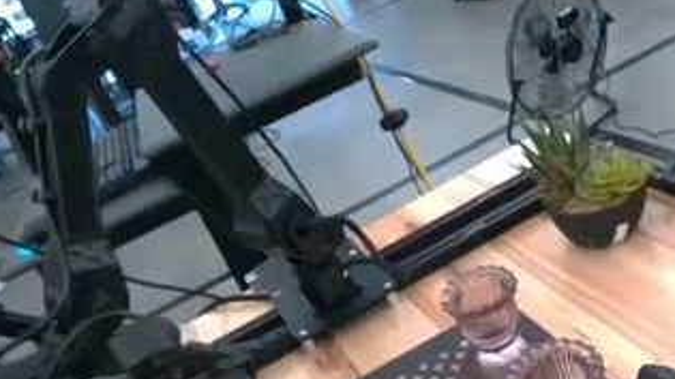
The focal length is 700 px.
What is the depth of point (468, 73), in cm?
400.5
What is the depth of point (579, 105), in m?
2.981
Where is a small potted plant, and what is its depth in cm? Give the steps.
Location: (592, 178)
Edge pixels: (525, 156), (640, 219)
Apparent size = sqrt((640 - 525)^2 + (219 - 156)^2) = 131 px
Actual size: about 13.1 cm
Distance from the camera = focal length * actual size / apparent size = 700 * 13.1 / 131 = 70.0 cm
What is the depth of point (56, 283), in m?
0.598
